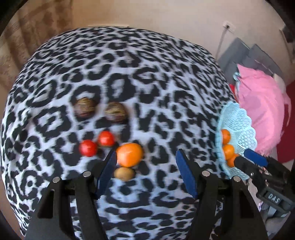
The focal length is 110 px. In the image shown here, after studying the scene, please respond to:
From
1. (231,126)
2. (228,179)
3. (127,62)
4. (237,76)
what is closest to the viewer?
(228,179)

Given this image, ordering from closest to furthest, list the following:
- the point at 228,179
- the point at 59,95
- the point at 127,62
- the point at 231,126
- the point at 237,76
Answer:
the point at 228,179 < the point at 59,95 < the point at 127,62 < the point at 231,126 < the point at 237,76

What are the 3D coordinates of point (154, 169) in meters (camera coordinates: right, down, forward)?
(0.015, 0.087, 0.194)

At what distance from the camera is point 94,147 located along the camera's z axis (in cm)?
16.3

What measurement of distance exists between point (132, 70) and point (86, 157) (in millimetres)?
208

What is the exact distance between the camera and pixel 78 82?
0.665 feet

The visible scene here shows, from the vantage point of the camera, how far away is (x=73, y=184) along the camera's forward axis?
64mm

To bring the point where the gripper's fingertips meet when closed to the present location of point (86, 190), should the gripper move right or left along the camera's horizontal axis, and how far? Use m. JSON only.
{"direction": "left", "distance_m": 0.038}

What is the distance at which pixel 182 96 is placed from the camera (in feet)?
0.852

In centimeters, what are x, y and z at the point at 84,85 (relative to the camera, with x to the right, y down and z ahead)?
(-13.0, -7.8, 20.5)

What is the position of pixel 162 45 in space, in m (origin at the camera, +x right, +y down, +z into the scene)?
(0.053, -0.260, 0.319)

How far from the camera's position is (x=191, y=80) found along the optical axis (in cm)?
28.8

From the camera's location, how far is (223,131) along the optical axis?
0.234 meters

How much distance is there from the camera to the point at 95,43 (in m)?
0.251

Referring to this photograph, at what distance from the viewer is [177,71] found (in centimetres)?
28.7

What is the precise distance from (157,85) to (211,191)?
0.234 metres

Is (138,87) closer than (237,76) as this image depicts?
Yes

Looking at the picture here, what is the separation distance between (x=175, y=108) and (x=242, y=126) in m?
0.254

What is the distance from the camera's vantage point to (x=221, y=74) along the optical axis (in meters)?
0.365

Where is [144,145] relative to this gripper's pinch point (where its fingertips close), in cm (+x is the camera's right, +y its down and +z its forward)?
(-0.2, 0.8, 7.5)

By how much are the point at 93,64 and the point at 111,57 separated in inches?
1.95

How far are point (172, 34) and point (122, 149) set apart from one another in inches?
46.47

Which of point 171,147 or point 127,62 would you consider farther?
point 127,62

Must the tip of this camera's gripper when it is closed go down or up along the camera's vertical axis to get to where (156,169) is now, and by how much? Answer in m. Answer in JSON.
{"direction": "down", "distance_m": 0.052}

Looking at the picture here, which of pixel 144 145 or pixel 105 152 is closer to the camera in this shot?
pixel 105 152

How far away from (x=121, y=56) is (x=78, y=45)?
156 mm

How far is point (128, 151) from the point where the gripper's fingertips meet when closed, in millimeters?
45
